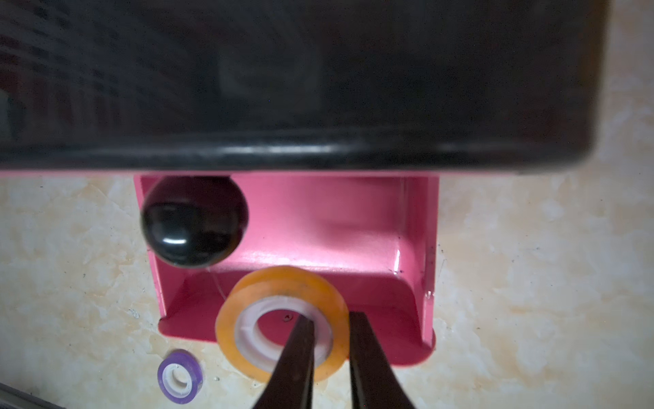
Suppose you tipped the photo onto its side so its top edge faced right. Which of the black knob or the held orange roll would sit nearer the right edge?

the black knob

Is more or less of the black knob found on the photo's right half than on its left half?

less

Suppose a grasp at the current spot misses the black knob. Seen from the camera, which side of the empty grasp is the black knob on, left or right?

left

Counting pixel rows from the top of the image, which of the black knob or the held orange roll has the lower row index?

the black knob

